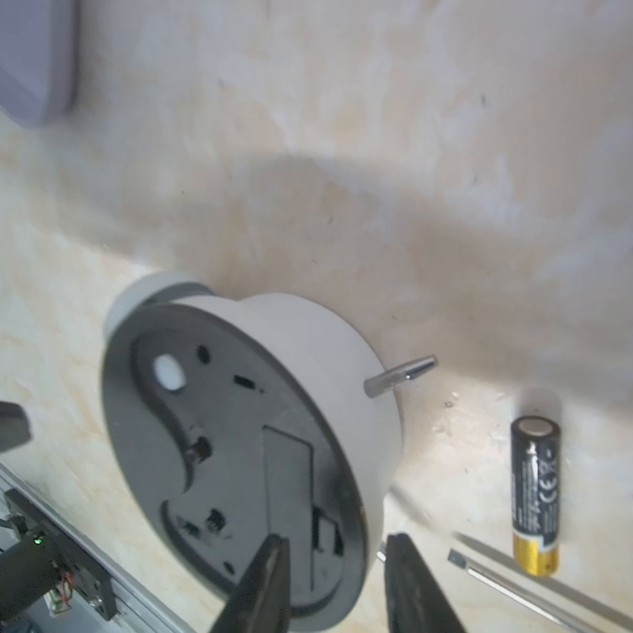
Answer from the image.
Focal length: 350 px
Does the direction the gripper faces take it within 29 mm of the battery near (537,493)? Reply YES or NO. NO
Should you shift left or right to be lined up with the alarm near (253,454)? Left!
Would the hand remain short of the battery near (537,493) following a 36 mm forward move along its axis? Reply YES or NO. NO
